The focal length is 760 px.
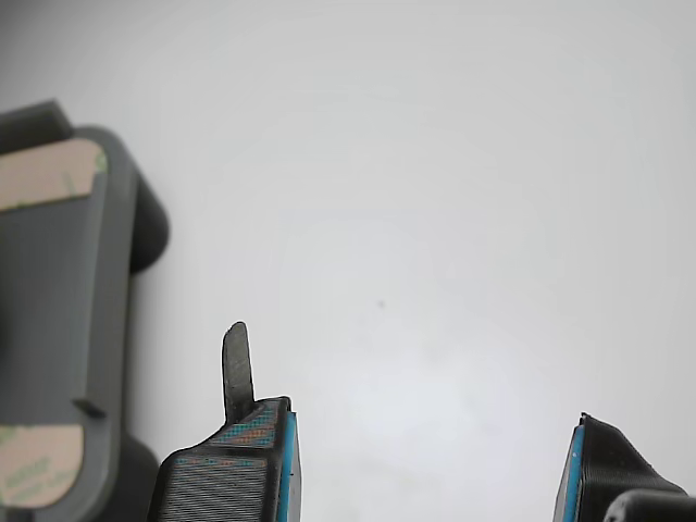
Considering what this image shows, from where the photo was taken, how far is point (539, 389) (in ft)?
0.923

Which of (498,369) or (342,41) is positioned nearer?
(498,369)

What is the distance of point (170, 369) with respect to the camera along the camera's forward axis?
30.3 cm

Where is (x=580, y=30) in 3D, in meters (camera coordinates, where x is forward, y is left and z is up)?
(0.356, -0.115, 0.130)

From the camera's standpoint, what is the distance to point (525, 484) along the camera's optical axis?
0.266 metres

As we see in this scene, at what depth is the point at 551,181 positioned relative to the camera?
1.048ft

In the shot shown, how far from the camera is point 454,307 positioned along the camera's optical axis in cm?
30.1

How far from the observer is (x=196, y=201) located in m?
0.336

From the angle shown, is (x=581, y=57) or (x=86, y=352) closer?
(x=86, y=352)

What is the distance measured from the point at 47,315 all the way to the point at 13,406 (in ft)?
0.125

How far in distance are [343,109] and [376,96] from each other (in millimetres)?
17

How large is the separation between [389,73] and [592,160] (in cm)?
10.7

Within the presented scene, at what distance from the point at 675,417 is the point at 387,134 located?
0.181 m

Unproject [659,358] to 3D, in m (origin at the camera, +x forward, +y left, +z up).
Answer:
(0.279, -0.121, -0.032)

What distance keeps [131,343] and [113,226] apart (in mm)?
68

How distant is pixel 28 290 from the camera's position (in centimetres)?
26.8

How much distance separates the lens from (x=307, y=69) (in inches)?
14.28

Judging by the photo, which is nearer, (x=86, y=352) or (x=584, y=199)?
(x=86, y=352)

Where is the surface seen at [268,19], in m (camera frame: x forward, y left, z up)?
(0.382, 0.050, 0.141)

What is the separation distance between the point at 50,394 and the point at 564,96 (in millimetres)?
264

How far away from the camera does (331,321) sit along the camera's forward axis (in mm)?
304
